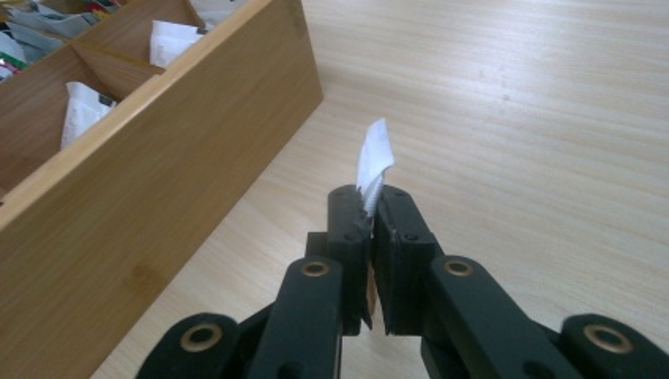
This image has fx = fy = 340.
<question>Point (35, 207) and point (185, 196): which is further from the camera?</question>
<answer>Point (185, 196).</answer>
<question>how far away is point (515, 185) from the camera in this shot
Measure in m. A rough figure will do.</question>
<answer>About 0.17 m.</answer>
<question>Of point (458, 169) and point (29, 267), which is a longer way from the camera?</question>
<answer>Point (458, 169).</answer>
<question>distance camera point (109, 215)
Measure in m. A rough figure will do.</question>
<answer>About 0.13 m.</answer>
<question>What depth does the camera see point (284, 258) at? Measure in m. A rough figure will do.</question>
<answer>About 0.16 m.</answer>
